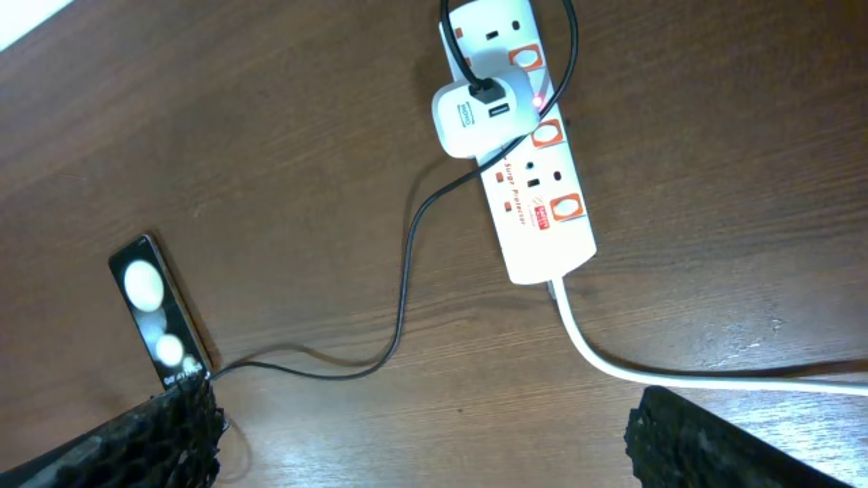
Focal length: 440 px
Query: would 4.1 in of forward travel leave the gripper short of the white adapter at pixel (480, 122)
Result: yes
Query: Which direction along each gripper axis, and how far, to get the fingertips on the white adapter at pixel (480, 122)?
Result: right 3.2 cm, up 2.3 cm, forward 22.4 cm
